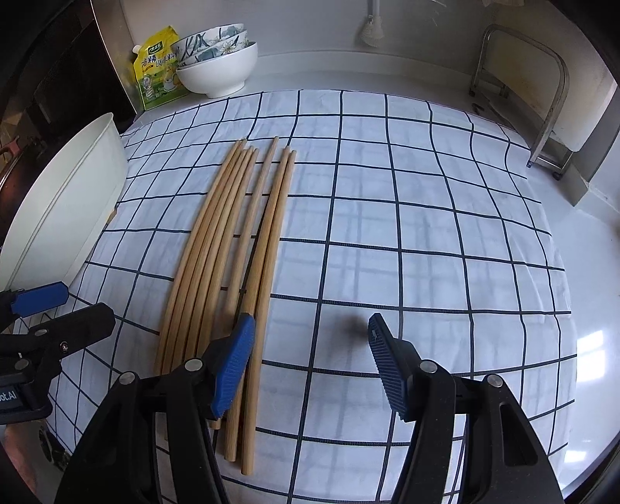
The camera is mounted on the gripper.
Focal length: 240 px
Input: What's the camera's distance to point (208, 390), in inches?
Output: 2.7 in
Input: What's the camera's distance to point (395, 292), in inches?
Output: 5.2 in
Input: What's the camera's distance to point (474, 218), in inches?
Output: 5.9 in
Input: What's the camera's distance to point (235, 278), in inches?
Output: 5.5 in
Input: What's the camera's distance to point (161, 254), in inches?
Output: 6.2 in
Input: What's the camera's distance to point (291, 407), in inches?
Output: 4.3 in
